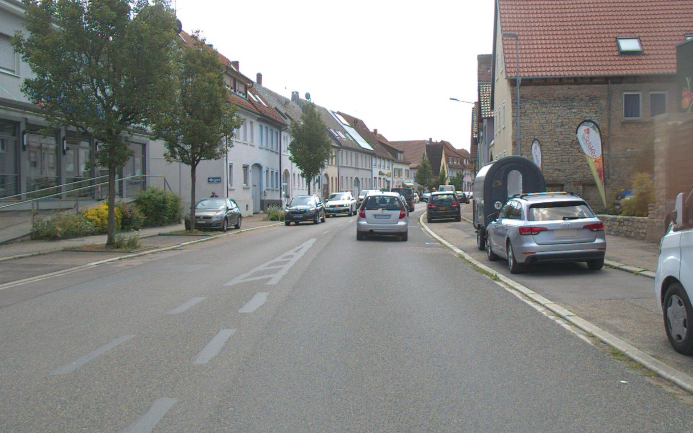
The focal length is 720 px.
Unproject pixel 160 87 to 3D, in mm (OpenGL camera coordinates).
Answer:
(-5837, 3868, -22730)

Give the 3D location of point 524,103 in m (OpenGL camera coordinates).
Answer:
(9.26, 5.62, -36.91)

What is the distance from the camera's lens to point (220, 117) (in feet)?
95.9

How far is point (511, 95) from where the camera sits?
36.9 m

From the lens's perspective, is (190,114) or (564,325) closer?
(564,325)

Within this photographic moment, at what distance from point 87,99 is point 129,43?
1.97 metres

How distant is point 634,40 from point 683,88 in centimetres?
629

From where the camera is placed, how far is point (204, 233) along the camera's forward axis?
2954cm

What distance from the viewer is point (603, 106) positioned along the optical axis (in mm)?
36482

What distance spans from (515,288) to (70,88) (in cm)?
1509

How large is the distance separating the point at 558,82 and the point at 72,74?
80.6ft

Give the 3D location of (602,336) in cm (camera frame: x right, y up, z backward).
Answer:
(281, -125, -786)

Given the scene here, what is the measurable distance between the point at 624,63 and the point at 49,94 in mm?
27264

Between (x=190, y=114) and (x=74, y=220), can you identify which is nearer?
(x=74, y=220)

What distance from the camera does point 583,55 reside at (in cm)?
3675

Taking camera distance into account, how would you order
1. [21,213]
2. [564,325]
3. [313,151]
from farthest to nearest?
[313,151], [21,213], [564,325]

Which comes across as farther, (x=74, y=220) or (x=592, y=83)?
(x=592, y=83)

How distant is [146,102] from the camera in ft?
71.2

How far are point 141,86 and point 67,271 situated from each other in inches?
288

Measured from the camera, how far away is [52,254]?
20442 millimetres

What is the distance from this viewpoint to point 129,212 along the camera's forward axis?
29.5m

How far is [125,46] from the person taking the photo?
20.8 meters

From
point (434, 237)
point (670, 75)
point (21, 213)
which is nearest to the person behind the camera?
point (434, 237)
